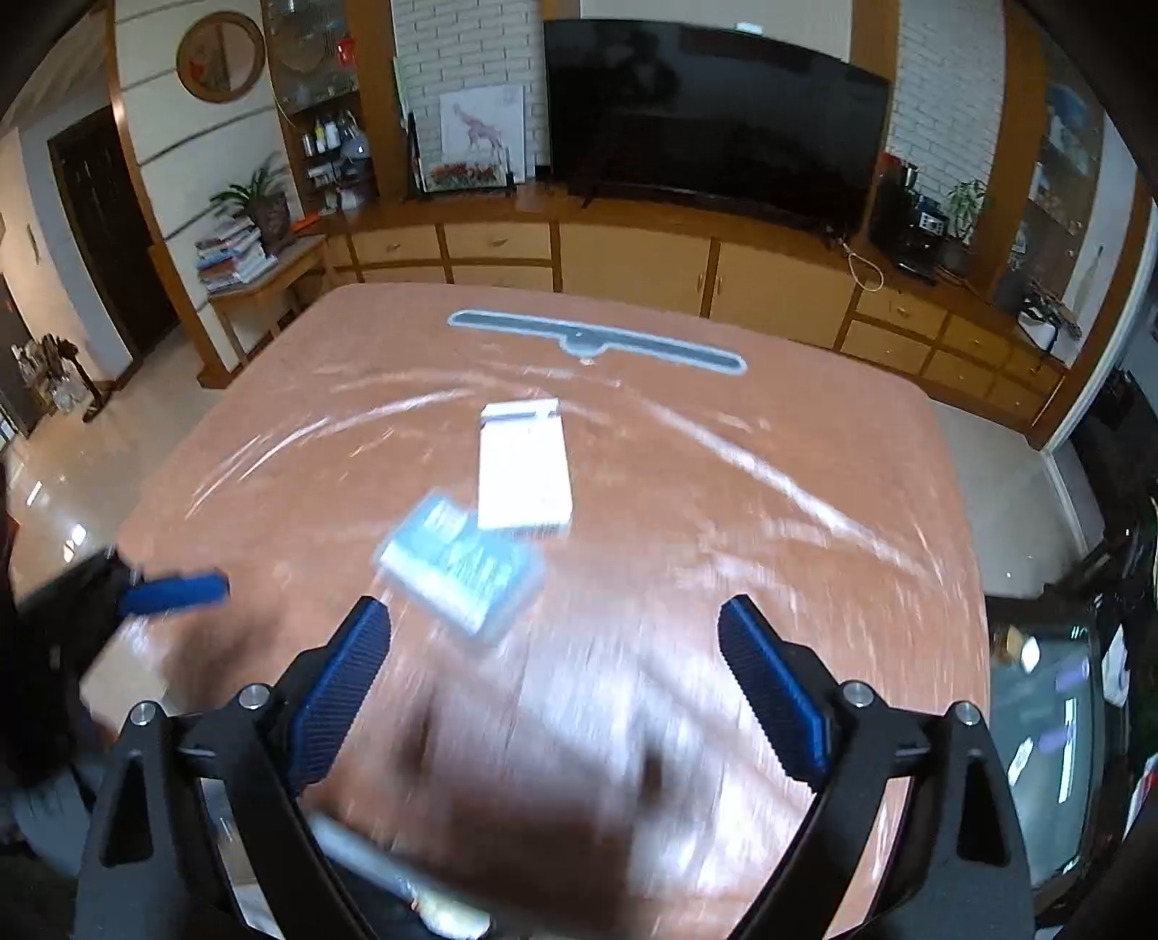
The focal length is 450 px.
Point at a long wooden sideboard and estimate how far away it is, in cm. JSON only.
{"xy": [637, 267], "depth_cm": 144.0}
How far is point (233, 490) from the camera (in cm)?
27.9
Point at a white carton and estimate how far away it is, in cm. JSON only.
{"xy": [524, 466], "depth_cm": 26.0}
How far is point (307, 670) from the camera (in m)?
0.078
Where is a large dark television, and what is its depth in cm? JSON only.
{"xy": [716, 145], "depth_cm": 113.4}
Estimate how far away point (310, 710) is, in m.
0.068
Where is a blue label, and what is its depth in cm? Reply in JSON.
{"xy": [463, 570], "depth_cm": 21.1}
